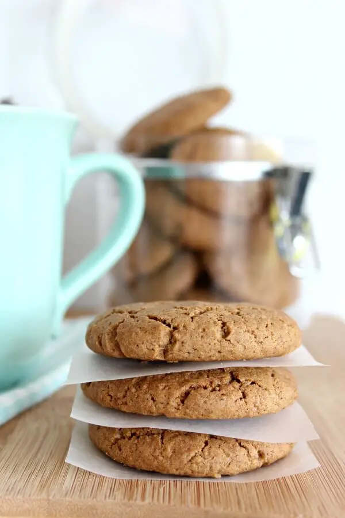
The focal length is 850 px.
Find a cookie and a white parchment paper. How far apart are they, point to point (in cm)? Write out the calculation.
Cookie: at (192, 331), depth ~ 29.0 cm
White parchment paper: at (135, 368), depth ~ 31.4 cm
Gap across the image ~ 2.6 cm
Depth gap = 31.4 - 29.0 = 2.4 cm
Total distance = sqrt(gap across the image**2 + depth gap**2) = sqrt(2.6**2 + 2.4**2) = 3.5 cm
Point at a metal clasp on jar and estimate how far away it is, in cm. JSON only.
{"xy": [292, 218], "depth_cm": 45.8}
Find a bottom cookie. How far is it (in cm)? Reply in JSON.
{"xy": [183, 450], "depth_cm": 29.3}
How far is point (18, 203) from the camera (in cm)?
34.3
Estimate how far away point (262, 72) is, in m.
0.555
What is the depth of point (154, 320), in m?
0.300
